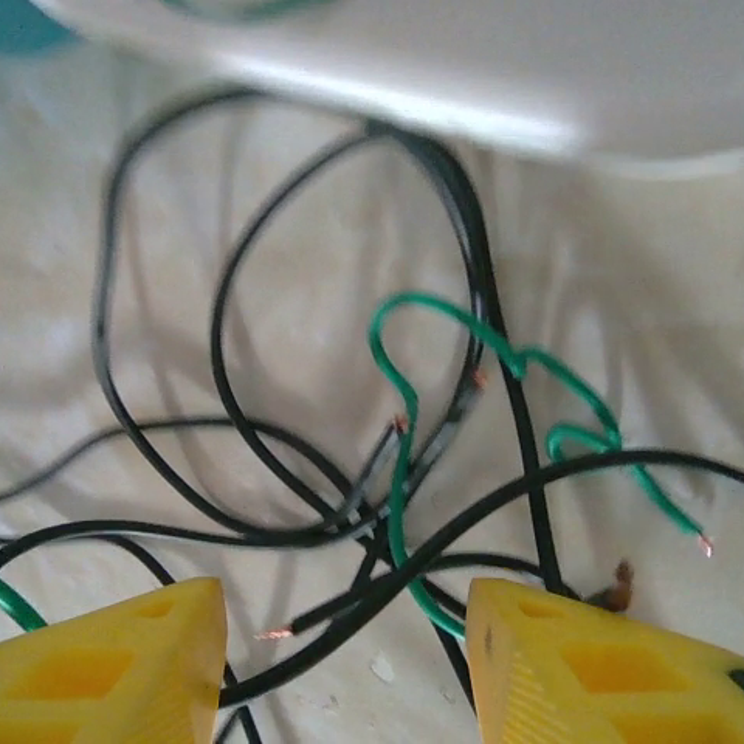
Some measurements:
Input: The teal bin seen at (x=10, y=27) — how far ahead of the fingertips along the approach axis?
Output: around 102mm
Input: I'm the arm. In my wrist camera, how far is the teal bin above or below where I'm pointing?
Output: up 86mm
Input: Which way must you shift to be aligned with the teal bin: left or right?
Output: left
